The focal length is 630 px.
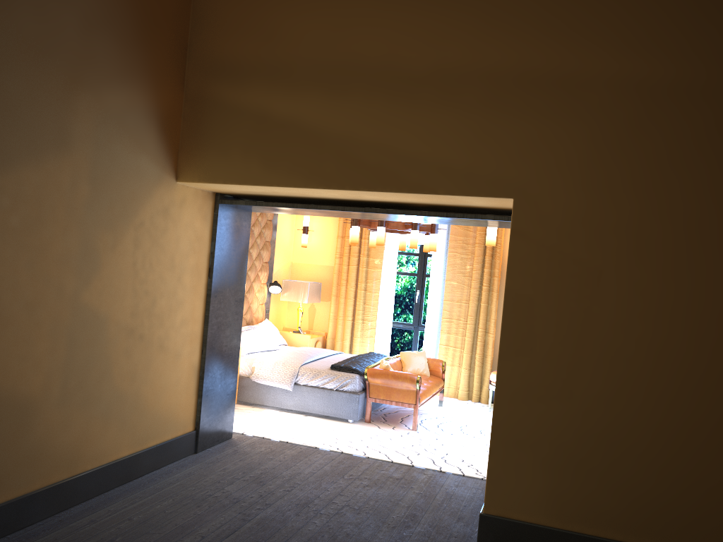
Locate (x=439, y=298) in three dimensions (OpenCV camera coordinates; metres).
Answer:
(1.09, 0.20, 8.78)

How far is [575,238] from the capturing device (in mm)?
3825

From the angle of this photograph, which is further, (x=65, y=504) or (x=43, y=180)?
(x=65, y=504)

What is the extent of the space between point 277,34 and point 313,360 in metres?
4.02

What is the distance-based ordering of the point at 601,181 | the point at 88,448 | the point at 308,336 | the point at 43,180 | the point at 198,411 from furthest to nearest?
the point at 308,336, the point at 198,411, the point at 88,448, the point at 601,181, the point at 43,180

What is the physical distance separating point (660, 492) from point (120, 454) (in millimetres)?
3518

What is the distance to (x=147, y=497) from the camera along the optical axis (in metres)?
4.25

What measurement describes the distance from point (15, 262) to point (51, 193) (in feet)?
1.51

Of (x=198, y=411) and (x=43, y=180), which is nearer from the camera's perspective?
(x=43, y=180)

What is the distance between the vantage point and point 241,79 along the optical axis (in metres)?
4.55

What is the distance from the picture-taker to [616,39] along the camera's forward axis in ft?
12.3

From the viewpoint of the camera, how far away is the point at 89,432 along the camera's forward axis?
408cm

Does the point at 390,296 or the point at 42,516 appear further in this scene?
the point at 390,296

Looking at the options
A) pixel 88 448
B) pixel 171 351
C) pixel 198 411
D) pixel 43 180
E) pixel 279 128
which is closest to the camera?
pixel 43 180

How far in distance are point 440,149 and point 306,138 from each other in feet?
3.15

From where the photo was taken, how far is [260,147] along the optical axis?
4.50 metres

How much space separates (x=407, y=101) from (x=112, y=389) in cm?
278

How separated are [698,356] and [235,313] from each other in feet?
12.2

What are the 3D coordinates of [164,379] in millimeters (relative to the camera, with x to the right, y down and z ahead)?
(-1510, 731, 4806)

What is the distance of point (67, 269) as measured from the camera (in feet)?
12.4

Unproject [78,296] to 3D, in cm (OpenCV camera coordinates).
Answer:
(-175, 8, 387)

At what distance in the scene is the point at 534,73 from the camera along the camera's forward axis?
12.8ft

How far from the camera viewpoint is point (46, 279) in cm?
363
